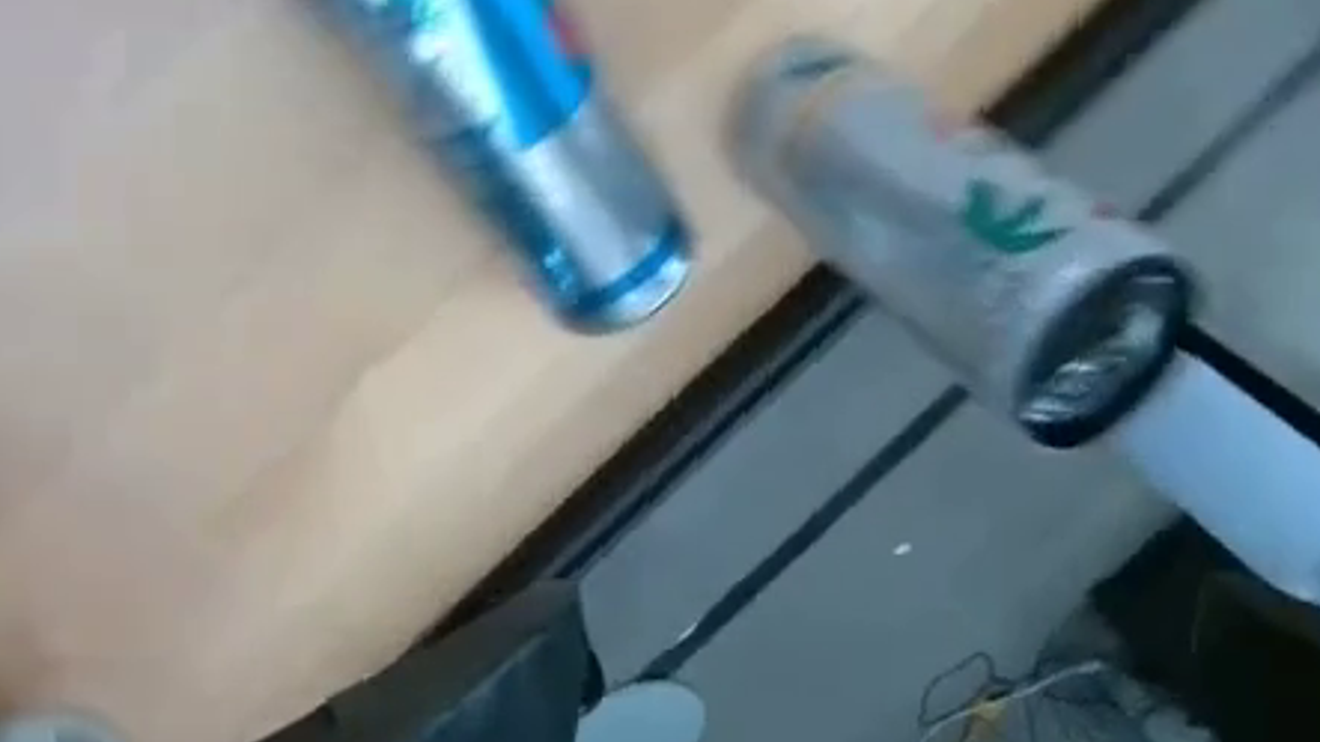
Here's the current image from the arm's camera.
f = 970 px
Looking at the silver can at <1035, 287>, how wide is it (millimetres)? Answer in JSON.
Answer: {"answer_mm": 56}
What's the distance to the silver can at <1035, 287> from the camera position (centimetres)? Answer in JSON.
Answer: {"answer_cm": 22.4}
